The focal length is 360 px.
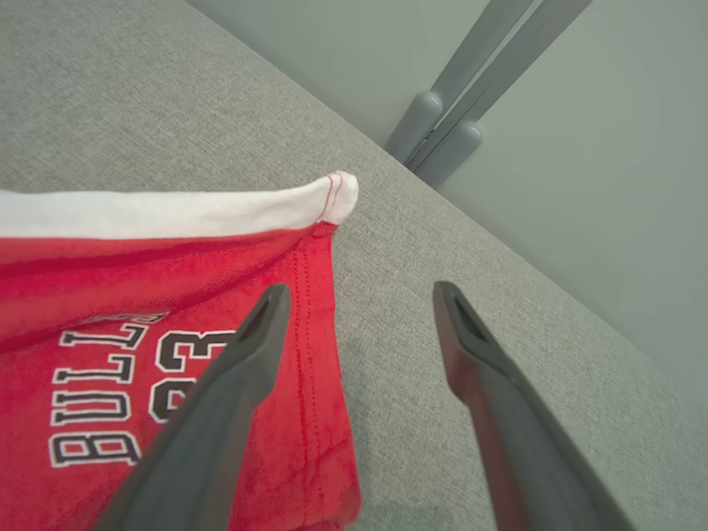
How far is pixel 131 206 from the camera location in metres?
0.120

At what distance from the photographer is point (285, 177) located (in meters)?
0.199

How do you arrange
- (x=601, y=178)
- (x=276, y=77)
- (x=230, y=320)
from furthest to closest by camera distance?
(x=601, y=178) > (x=276, y=77) > (x=230, y=320)

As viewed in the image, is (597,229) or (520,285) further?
(597,229)

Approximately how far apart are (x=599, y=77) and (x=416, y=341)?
0.367 meters

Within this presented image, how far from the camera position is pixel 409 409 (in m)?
0.175

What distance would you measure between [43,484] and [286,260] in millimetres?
114

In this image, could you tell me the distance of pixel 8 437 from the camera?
4.15 inches

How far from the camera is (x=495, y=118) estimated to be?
1.501 feet

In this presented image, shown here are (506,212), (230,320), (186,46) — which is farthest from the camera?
(506,212)

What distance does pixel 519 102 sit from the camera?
1.406ft

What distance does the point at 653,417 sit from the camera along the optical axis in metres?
0.248

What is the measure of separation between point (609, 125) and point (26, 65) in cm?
50.3

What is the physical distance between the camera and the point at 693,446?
0.254m

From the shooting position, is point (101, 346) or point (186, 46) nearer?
point (101, 346)

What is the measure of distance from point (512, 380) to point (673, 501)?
0.856 feet

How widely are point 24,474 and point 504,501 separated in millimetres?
134

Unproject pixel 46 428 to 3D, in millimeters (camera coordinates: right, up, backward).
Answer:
(-98, -52, -110)

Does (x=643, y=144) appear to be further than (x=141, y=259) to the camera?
Yes

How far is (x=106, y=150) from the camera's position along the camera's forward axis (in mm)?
164

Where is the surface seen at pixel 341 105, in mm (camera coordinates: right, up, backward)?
(-18, 240, -542)

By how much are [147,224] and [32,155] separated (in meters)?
0.082

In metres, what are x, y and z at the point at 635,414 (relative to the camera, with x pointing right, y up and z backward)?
(0.188, -0.100, -0.241)
